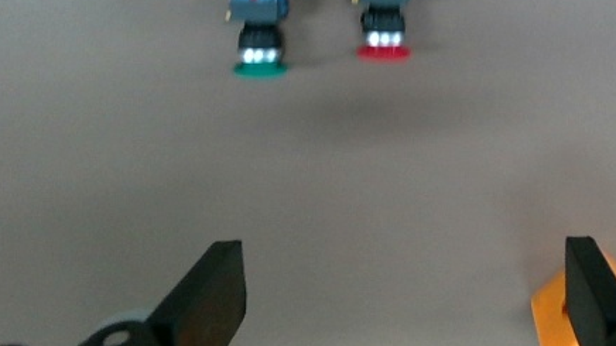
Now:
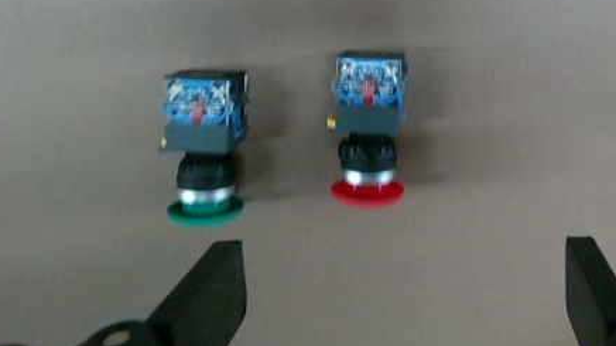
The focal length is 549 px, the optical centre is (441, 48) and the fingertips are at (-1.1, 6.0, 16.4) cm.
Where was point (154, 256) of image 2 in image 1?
[220, 108]
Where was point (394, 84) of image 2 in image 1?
out of view
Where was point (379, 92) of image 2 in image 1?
out of view
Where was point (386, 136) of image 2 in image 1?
[397, 7]
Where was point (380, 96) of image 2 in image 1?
out of view
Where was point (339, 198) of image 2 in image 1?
[362, 56]
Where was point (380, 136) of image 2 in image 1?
[392, 7]
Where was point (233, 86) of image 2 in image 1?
out of view
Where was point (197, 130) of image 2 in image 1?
[253, 6]
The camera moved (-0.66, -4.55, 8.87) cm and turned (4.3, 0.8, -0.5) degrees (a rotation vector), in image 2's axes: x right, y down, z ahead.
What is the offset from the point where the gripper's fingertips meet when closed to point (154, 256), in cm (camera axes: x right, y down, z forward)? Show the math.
Match in image 1: (220, 108)
Lens distortion: small
With the camera's turn undone = (220, 108) rotated by (-4.3, -0.8, 0.5) degrees = (208, 149)
Disparity in y = 149 − 256 = -107 px
Pixels from centre = 149 − 48 = 101 px
Depth = (focal length × move down − pixels from centre × move ahead) / disparity = (549 × (-4.55) − 101 × 8.87) / (-107) = (-2497.95 − 895.87) / (-107) = -3393.82 / (-107) = 31.7 cm
Right of the camera ≈ -16.7 cm
Down from the camera ≈ 12.2 cm
Offset = (right, down, depth) − fingertips = (-16.7, 12.2, 31.7) − (-1.1, 6.0, 16.4) = (-15.6, 6.2, 15.3) cm
Between the fingers? no
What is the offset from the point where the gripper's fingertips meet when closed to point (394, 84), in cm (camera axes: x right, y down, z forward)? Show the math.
Match in image 1: out of view, so can't triangulate
Depth ≈ 27.8 cm
Right of the camera = (x − centre x) × depth / focal length = (394 − 441) × 27.8 / 549 = -2.4 cm
Down from the camera = (y − centre y) × depth / focal length = (84 − 48) × 27.8 / 549 = 1.8 cm
Offset = (right, down, depth) − fingertips = (-2.4, 1.8, 27.8) − (-1.1, 6.0, 16.4) = (-1.3, -4.2, 11.4) cm
Between the fingers? no
